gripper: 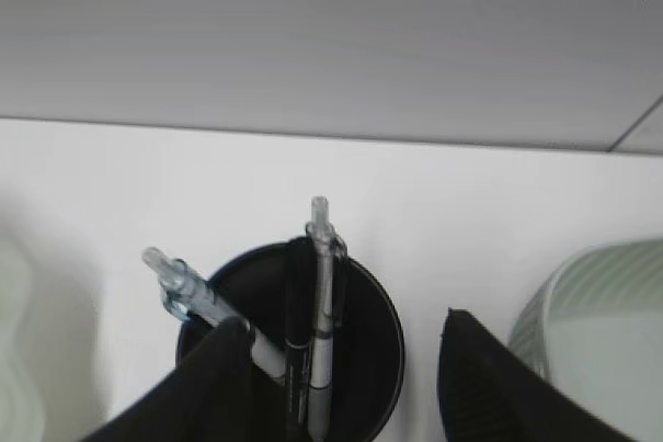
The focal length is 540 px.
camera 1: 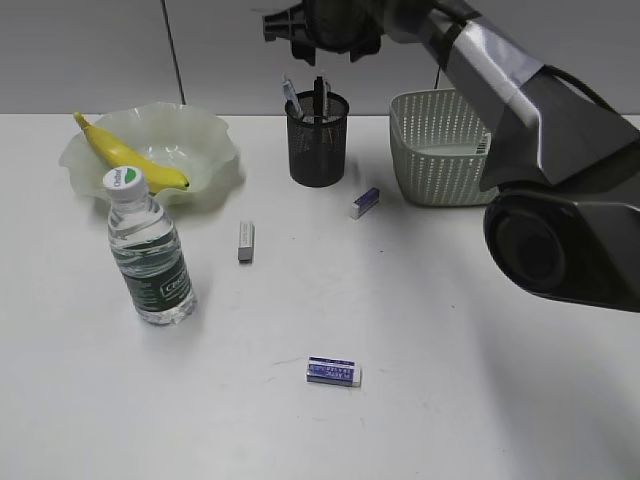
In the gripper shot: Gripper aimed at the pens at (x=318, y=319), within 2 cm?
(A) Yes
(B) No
(B) No
